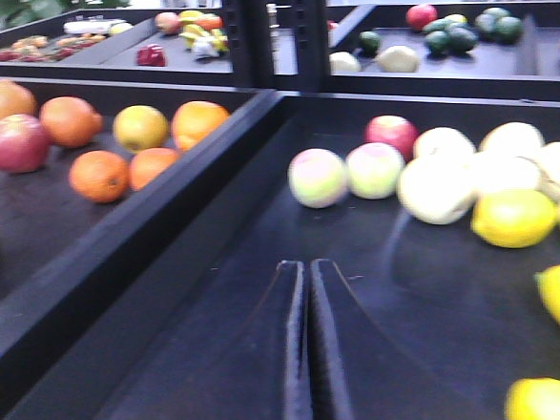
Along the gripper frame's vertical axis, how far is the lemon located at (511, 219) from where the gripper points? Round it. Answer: Down 15 cm.
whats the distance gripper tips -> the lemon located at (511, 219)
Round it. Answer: Approx. 45 cm.
